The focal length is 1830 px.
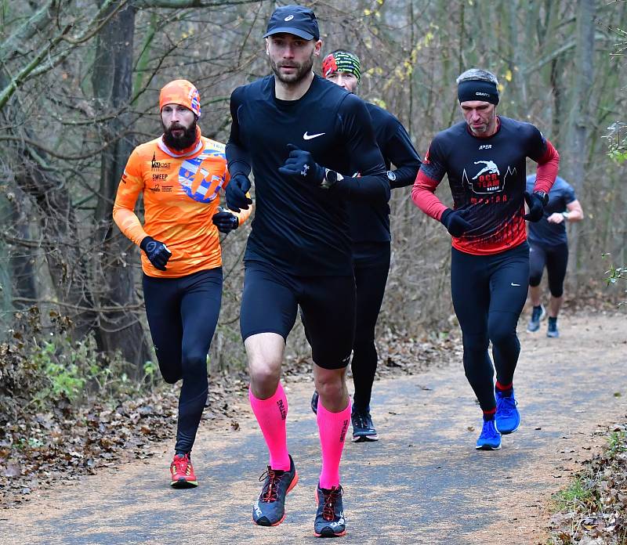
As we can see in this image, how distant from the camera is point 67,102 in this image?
2382cm

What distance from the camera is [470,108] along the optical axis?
12.9m

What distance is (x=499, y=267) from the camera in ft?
42.8

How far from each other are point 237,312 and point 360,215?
40.1 ft

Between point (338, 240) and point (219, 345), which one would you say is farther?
point (219, 345)

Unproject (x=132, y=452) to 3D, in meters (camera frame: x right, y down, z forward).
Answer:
(-1.49, 1.49, 15.07)

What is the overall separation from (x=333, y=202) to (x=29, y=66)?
9642 millimetres

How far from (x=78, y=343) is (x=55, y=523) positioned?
33.3 feet

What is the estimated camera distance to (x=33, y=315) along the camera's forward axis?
18178 millimetres

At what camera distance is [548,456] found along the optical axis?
42.9ft

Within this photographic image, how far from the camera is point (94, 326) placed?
2433cm

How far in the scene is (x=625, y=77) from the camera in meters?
44.2

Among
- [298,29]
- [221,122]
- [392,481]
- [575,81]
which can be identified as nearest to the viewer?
[298,29]

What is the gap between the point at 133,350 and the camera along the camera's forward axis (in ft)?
83.4

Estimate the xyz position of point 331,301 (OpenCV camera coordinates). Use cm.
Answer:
(9, 15, 928)

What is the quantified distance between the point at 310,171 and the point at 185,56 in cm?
1617

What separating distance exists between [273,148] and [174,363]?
14.3 feet

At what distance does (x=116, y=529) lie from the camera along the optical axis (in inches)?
426

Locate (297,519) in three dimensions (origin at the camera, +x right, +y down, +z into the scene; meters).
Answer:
(-0.09, 1.44, 10.67)

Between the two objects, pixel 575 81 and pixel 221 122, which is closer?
pixel 221 122

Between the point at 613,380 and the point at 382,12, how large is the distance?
11.9 m

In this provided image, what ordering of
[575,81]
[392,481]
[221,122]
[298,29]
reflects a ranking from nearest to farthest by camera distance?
[298,29]
[392,481]
[221,122]
[575,81]

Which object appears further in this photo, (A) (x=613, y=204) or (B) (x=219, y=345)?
(A) (x=613, y=204)
